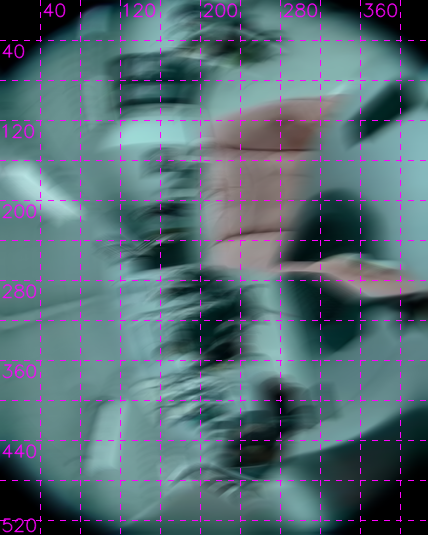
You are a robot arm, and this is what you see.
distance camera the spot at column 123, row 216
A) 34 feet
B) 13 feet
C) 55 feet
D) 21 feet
B
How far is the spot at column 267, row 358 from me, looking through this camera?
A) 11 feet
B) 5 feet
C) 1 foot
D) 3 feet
B
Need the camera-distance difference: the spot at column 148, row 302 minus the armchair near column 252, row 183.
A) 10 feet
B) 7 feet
B
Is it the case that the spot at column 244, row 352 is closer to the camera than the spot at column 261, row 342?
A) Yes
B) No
B
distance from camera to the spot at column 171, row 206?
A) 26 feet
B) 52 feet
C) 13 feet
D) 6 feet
C
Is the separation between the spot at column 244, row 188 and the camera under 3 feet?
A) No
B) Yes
B
